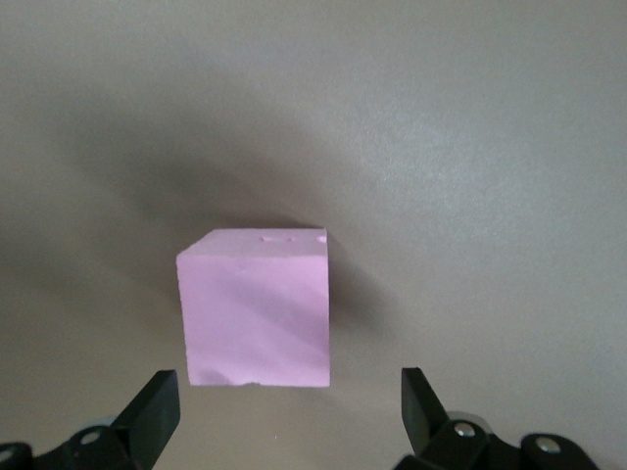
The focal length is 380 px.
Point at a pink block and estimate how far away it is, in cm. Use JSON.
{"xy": [253, 284], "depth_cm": 15.0}
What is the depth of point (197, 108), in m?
0.196
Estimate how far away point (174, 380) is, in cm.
14.6
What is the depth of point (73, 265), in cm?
21.5
